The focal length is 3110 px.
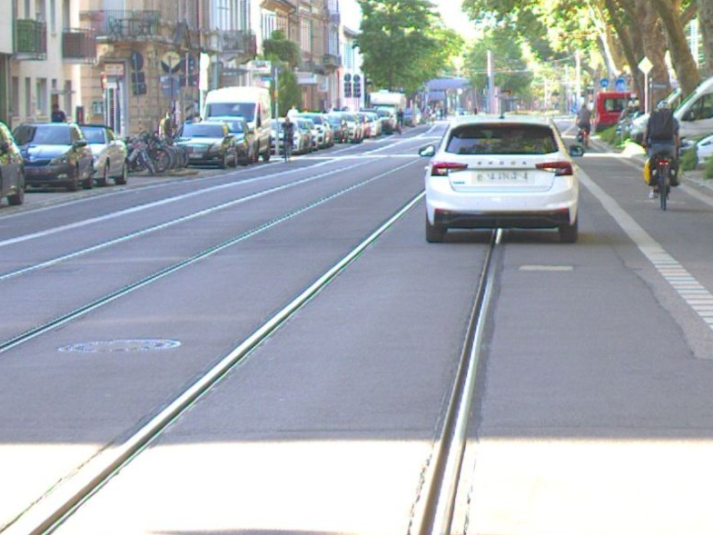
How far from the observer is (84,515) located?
11.9 metres

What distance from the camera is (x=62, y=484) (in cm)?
1280

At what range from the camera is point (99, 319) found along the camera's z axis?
2289 cm

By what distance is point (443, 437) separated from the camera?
47.0ft

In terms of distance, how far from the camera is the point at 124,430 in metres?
15.0

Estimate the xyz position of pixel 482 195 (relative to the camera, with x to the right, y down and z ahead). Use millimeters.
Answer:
(1363, -771, 33697)

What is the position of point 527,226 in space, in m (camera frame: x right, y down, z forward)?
(1.86, -0.44, 33.96)

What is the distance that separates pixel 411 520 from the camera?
11.5m

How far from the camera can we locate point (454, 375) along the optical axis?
1762cm

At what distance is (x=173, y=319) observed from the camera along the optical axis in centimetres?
2268

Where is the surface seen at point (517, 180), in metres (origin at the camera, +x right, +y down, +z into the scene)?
(1.73, -0.94, 33.48)

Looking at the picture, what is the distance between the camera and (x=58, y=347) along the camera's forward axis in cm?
2022
